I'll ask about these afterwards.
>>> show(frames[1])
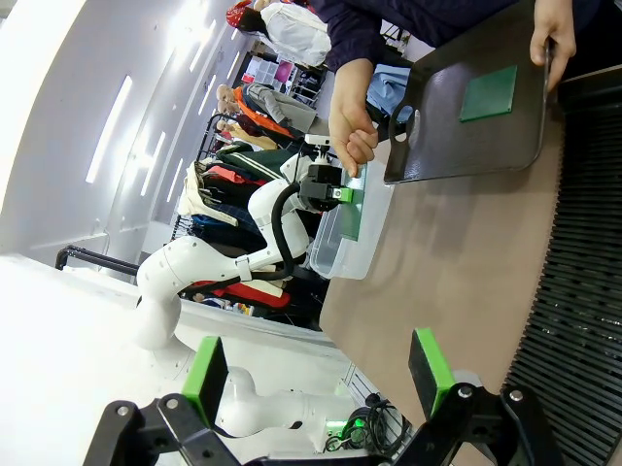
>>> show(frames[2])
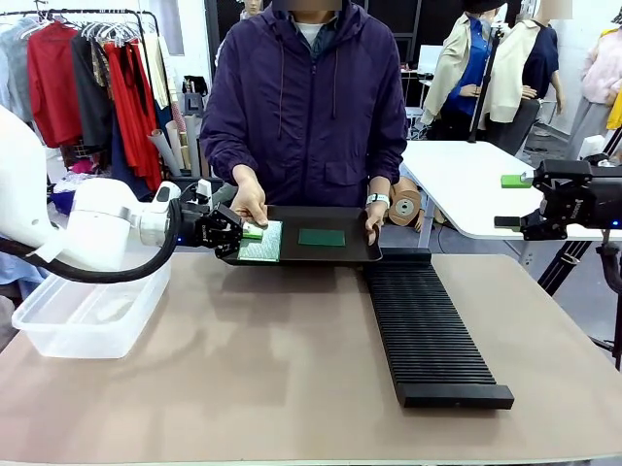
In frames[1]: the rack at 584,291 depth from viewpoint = 0.3m
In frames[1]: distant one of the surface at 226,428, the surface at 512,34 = the surface at 226,428
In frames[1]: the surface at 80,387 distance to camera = 1.7m
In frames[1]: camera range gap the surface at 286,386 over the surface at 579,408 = 1.7m
